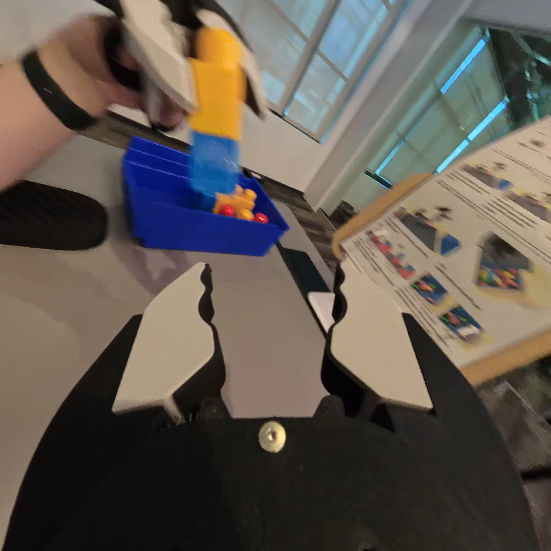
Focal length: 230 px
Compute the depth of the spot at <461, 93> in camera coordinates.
Around 352.4 centimetres.

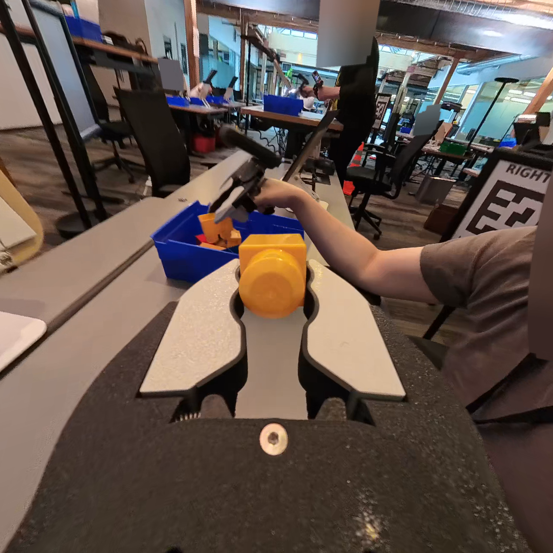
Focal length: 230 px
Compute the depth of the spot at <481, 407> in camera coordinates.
Around 32.0 centimetres.

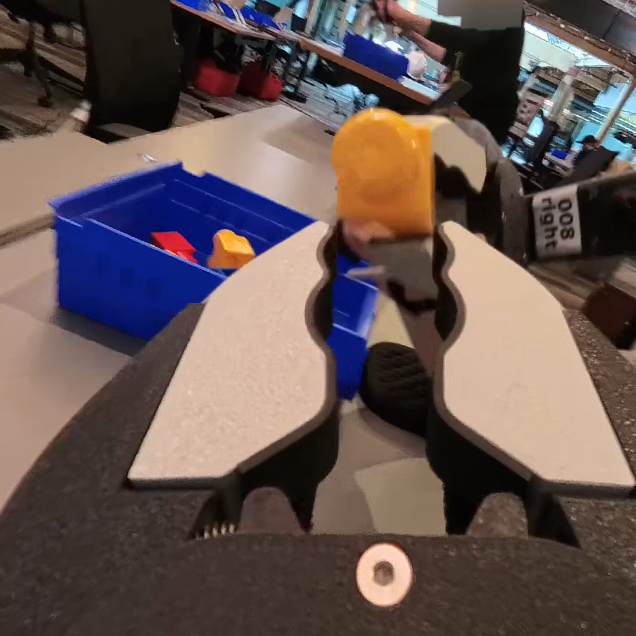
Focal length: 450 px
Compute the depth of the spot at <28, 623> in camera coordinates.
Around 5.9 centimetres.

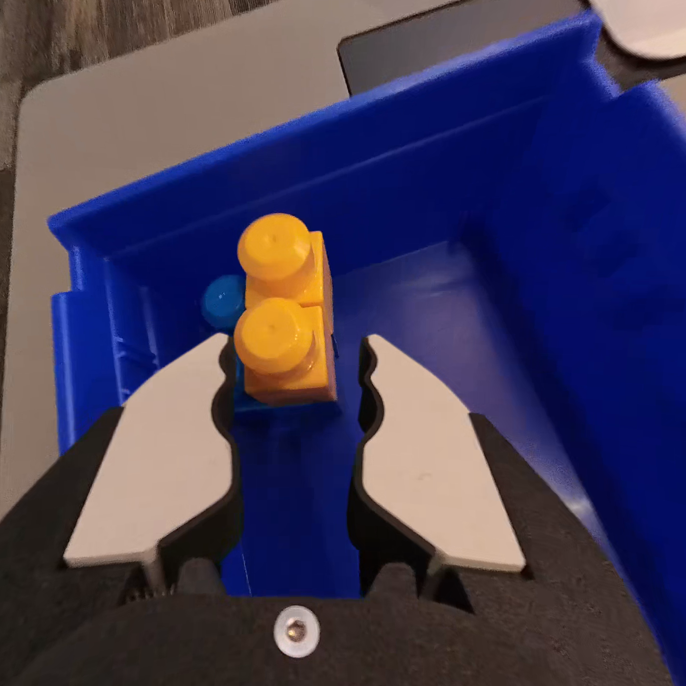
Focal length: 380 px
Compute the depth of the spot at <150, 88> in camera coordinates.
Around 30.5 centimetres.

